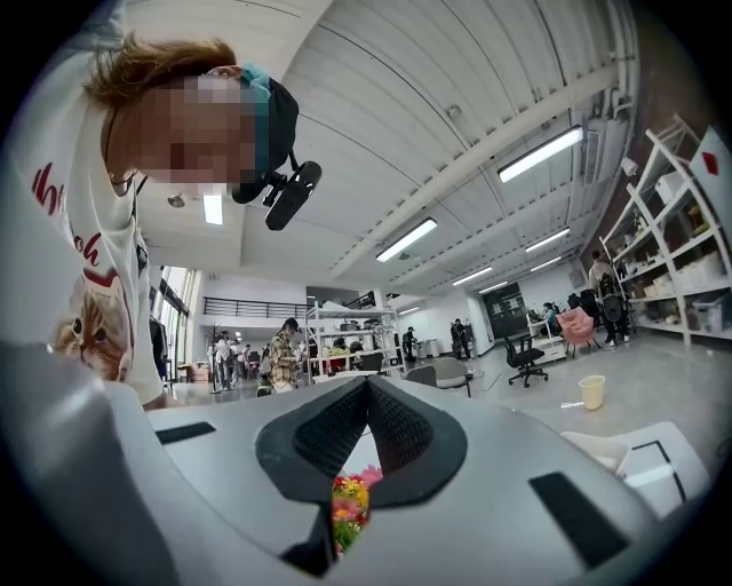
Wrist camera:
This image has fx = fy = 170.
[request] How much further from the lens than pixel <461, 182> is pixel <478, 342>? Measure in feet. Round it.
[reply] approx. 8 feet
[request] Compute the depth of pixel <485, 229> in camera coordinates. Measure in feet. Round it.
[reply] approx. 10 feet
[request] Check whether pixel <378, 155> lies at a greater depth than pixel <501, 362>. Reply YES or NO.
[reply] NO
